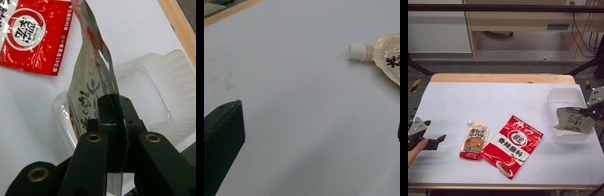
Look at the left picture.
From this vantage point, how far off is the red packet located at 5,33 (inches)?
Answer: Roughly 12 inches.
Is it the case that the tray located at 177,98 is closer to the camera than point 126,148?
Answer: no
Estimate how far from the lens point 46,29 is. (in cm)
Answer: It's about 32 centimetres away.
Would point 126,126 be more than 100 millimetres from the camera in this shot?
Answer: no
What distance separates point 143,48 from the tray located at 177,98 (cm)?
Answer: The distance is about 13 centimetres.
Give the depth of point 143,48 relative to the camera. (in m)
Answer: 0.39 metres.
